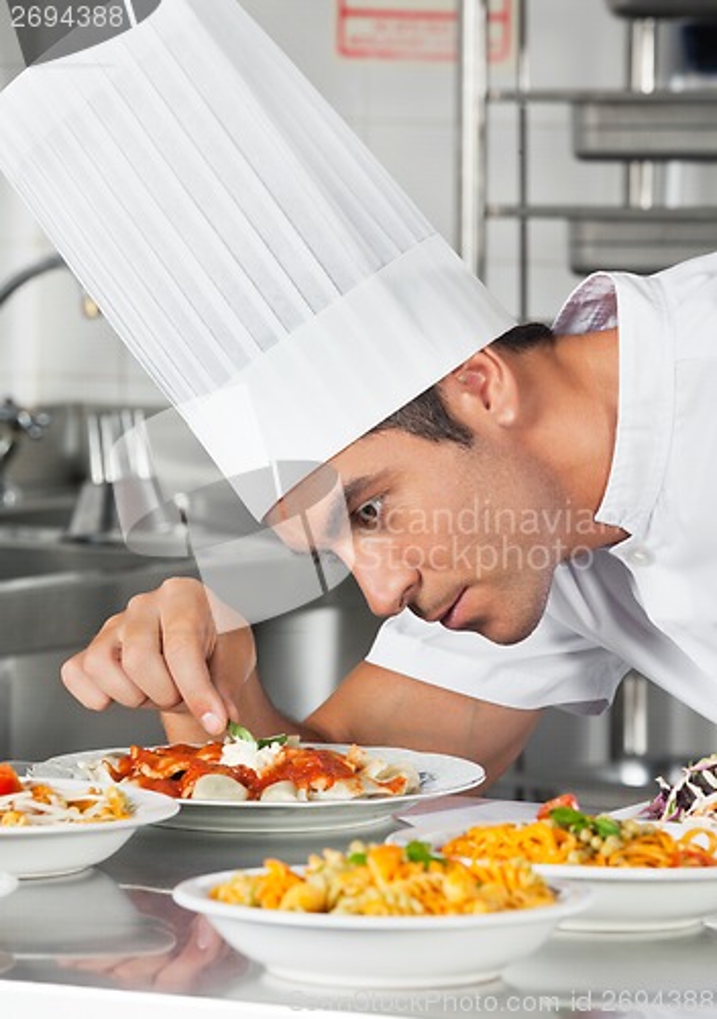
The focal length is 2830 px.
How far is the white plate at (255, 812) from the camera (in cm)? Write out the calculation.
Endpoints: (31, 775), (483, 775)
Physical size: about 28.4 cm
Size in the image = 483 - 31 = 452 px
Distance = focal length * physical size / size in the image = 2830 * 28.4 / 452 = 177.8 cm
